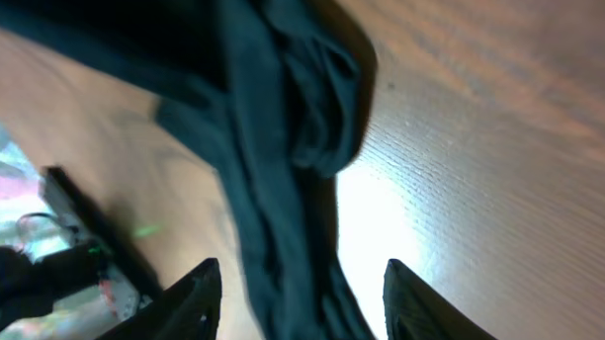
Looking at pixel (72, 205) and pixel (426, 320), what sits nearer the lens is pixel (426, 320).
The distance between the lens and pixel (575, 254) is 19.5 centimetres.
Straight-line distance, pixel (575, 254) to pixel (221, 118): 28.8 centimetres.
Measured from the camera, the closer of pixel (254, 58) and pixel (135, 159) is pixel (254, 58).
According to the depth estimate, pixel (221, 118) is 30.9 centimetres from the camera.
